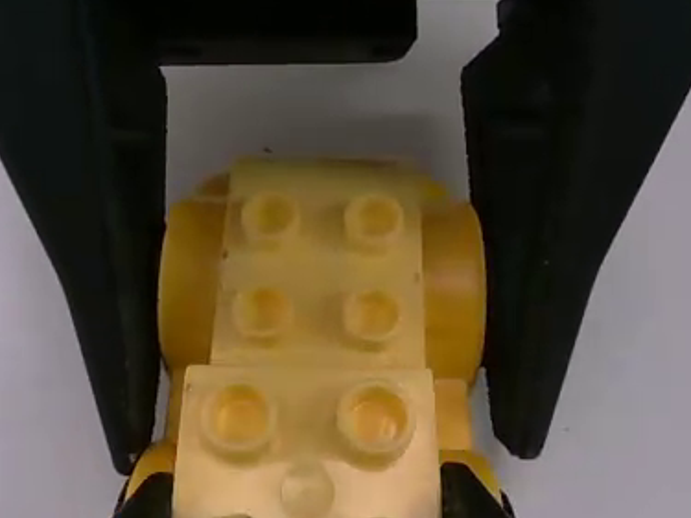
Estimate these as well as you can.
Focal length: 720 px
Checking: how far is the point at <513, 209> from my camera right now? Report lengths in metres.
In camera coordinates, the point at <513, 209> has a depth of 0.120 m.
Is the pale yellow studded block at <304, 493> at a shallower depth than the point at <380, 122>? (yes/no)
yes
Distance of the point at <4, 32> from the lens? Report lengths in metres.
From the lens, the point at <4, 32> is about 0.086 m away.
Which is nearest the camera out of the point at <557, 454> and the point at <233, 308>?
Of the point at <557, 454> and the point at <233, 308>, the shallower in depth is the point at <233, 308>.
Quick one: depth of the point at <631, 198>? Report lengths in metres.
The point at <631, 198> lies at roughly 0.103 m from the camera.
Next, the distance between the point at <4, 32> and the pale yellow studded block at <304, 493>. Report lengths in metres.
Measured point to point, the point at <4, 32> and the pale yellow studded block at <304, 493> are 0.067 m apart.
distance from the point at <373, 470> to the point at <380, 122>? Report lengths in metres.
The point at <373, 470> and the point at <380, 122> are 0.106 m apart.
